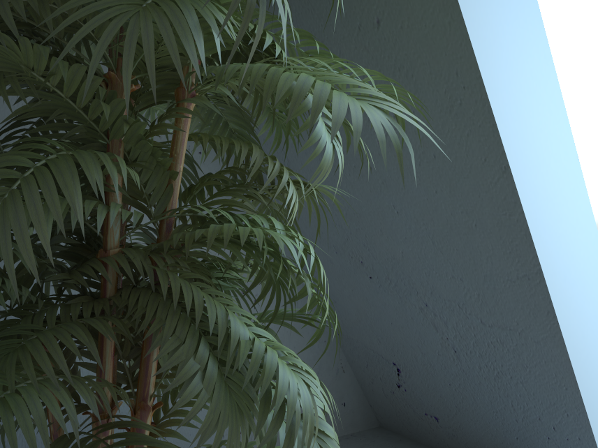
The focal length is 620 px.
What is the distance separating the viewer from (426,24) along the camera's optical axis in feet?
4.91

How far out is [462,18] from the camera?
1423mm

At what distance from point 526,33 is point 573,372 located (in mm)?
1012

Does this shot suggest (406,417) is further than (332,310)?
Yes

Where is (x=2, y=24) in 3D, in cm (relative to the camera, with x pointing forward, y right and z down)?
(82, -40, -27)

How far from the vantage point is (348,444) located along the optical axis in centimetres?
275

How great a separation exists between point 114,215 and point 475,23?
1.01 metres

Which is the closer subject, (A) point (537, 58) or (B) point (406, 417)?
(A) point (537, 58)

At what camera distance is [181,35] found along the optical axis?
1.91 ft

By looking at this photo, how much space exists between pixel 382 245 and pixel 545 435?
34.0 inches

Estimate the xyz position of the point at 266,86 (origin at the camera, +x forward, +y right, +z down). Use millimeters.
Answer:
(703, -37, -157)

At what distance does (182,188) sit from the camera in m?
2.24

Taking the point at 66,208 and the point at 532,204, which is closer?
the point at 66,208

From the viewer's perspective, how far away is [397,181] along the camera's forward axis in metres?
1.90

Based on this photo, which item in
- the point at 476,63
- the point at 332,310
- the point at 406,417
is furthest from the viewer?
the point at 406,417

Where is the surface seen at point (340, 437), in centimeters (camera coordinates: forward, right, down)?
(283, 19, 97)

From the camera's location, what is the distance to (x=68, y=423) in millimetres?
2021

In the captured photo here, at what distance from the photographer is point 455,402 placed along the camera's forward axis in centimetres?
243

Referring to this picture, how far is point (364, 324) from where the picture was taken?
8.36 feet

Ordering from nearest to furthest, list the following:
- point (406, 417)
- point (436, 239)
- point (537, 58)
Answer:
point (537, 58) → point (436, 239) → point (406, 417)

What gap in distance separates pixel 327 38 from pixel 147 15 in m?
1.23

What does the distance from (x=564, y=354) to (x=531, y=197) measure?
528mm

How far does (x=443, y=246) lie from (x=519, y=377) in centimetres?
53
